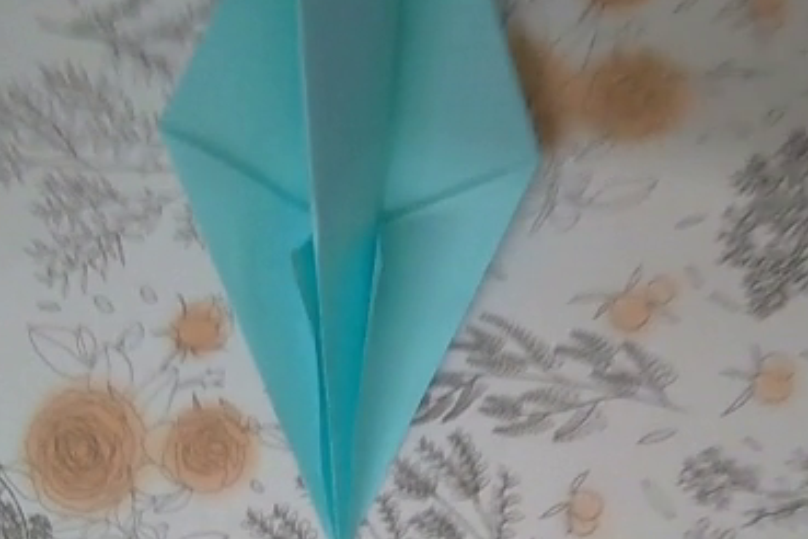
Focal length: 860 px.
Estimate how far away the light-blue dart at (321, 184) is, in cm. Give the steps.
Physical span ≈ 10.3 cm
Opposite edges: (165, 110), (489, 263)
Span in the image = √((489 - 165)² + (263 - 110)²) = 358 px
Depth = focal length · physical span / span in the image = 860 · 10.3 / 358 = 24.7 cm
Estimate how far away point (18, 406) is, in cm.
27.8
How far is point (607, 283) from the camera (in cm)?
26.4
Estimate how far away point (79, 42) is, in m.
0.285
